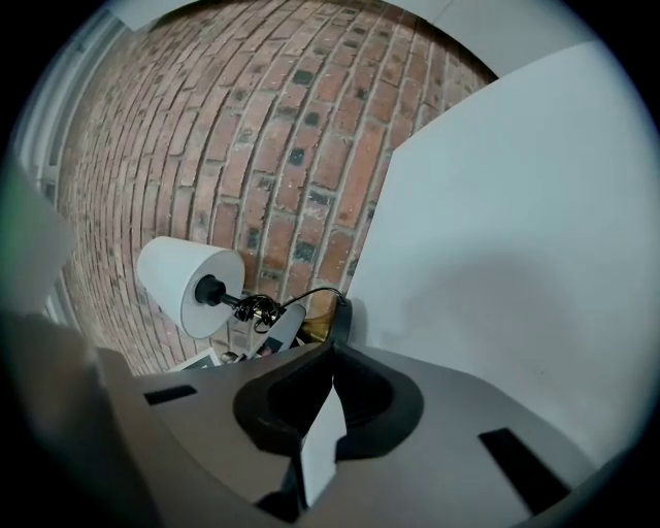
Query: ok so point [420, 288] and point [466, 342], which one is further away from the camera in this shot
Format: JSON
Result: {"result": "point [420, 288]"}
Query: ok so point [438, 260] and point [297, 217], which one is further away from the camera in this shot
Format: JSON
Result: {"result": "point [297, 217]"}
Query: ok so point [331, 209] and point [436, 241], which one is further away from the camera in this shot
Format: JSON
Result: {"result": "point [331, 209]"}
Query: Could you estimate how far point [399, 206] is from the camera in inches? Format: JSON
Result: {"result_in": 8.3}
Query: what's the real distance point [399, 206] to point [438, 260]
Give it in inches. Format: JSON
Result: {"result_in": 4.7}
